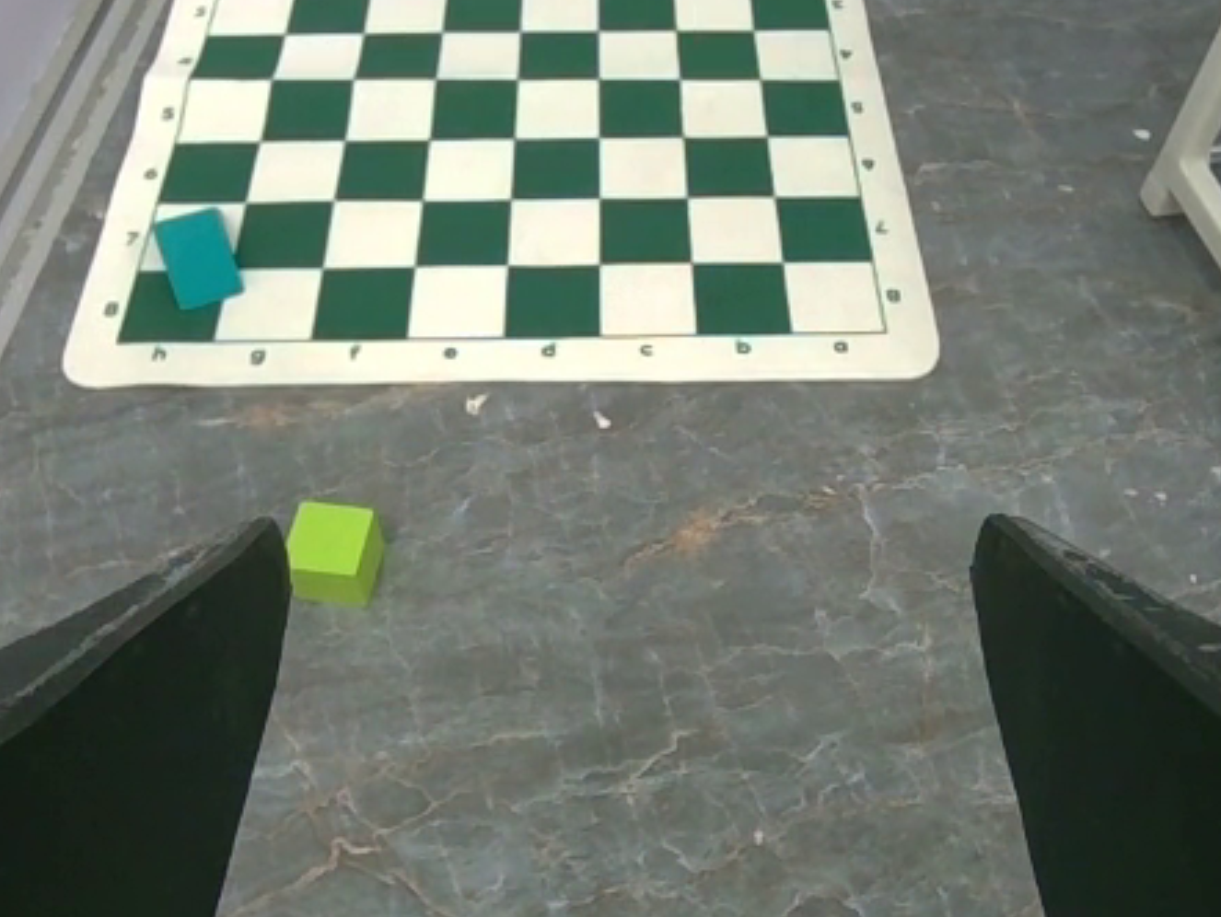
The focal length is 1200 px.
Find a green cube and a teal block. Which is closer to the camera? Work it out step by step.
Green cube: pixel (338, 534), depth: about 38.4 cm
Teal block: pixel (191, 238), depth: about 45.8 cm
Comparison: 38.4 < 45.8
Answer: green cube
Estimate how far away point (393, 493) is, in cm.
42.1
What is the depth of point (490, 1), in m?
0.579
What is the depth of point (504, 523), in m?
0.415
